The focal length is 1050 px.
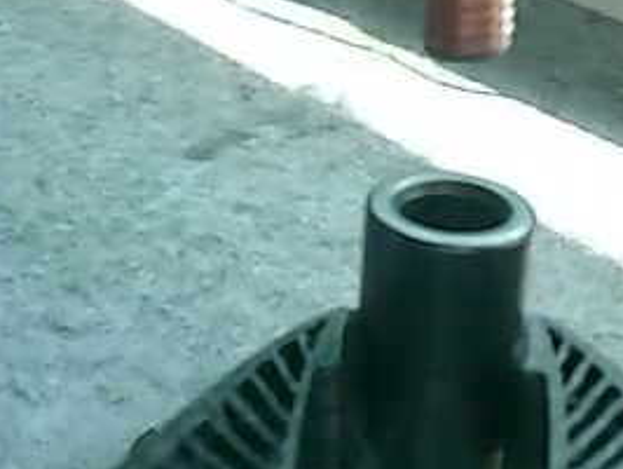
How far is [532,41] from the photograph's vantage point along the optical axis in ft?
1.580

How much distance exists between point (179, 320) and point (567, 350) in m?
0.218

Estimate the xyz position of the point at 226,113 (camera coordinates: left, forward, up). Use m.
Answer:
(0.033, 0.415, 0.047)

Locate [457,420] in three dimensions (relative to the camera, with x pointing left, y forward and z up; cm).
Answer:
(-1.6, 11.8, -2.1)

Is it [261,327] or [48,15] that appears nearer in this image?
[261,327]

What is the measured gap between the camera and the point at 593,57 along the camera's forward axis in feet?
1.546

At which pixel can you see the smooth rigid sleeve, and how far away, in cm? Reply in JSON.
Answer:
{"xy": [450, 282], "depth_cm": 11.2}

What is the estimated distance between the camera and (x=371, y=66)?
17.78 inches

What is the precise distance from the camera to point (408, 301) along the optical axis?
114 millimetres

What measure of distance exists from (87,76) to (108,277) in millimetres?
127

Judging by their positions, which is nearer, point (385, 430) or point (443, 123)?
point (385, 430)

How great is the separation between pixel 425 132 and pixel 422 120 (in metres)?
0.010

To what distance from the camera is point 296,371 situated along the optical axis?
0.392 feet

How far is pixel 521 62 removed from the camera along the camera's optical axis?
46.3 cm

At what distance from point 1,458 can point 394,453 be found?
183 millimetres

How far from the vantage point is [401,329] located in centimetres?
11.6

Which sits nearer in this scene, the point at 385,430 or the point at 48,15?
the point at 385,430

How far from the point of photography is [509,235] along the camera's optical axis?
0.368 feet
